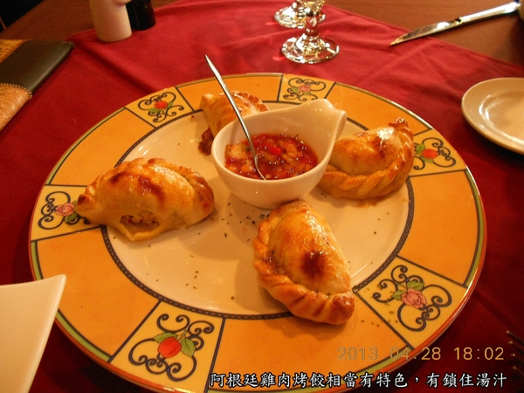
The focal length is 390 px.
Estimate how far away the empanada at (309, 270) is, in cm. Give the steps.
Edge pixels: (283, 204), (341, 324)
True size ≈ 7.6 cm
Size in pixels = √((341 - 283)² + (324 - 204)²) = 133 px
Distance = focal length × true size / size in pixels = 390 × 7.6 / 133 = 22.3 cm
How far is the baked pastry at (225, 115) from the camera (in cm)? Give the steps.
Edge pixels: (198, 148), (261, 100)
True size ≈ 6.5 cm
Size in pixels = √((261 - 198)² + (148 - 100)²) = 79 px
Distance = focal length × true size / size in pixels = 390 × 6.5 / 79 = 32.1 cm
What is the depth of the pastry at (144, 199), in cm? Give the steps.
Edge pixels: (81, 217), (204, 178)
True size ≈ 8.4 cm
Size in pixels = √((204 - 81)² + (217 - 178)²) = 129 px
Distance = focal length × true size / size in pixels = 390 × 8.4 / 129 = 25.4 cm
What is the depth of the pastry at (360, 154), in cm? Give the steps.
Edge pixels: (318, 183), (414, 150)
True size ≈ 7.4 cm
Size in pixels = √((414 - 318)² + (183 - 150)²) = 102 px
Distance = focal length × true size / size in pixels = 390 × 7.4 / 102 = 28.3 cm
